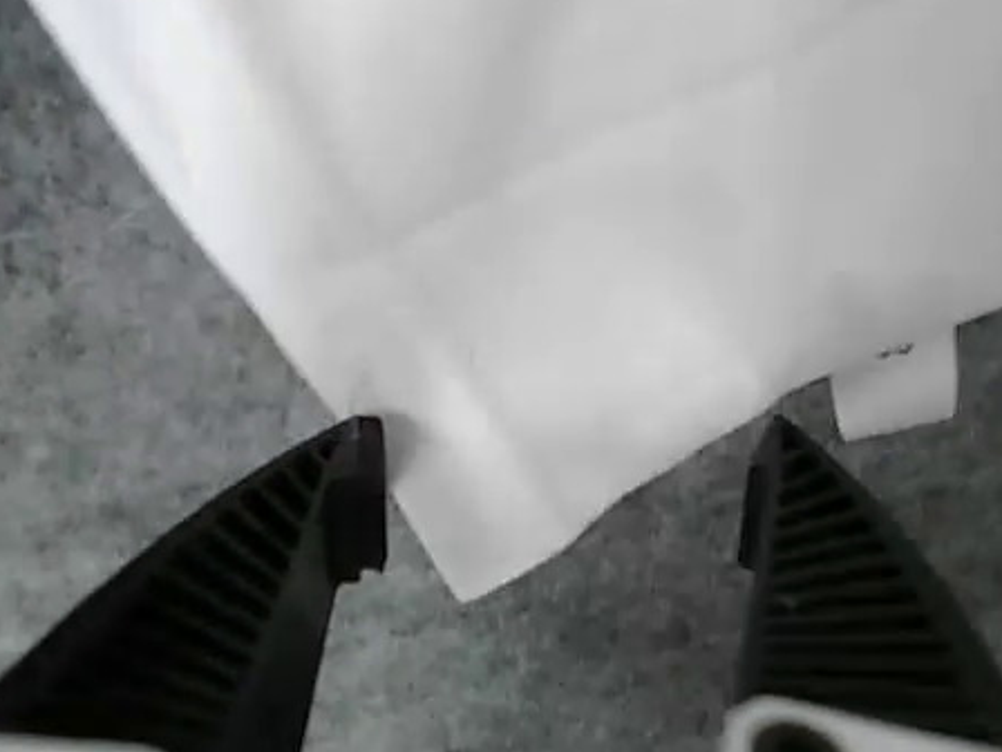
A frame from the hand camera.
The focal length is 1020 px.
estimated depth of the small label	0.131m
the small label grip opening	0.015m
